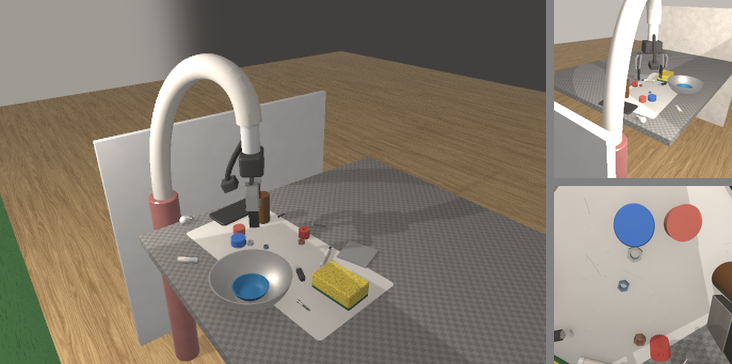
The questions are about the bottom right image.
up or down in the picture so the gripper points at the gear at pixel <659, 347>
Down, in the image.
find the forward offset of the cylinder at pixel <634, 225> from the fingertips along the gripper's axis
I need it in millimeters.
Close to 64 mm.
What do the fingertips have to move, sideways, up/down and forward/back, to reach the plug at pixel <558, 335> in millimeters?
Looks like 112 mm left, 99 mm down and 78 mm forward.
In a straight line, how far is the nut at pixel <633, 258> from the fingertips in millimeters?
Roughly 82 mm.
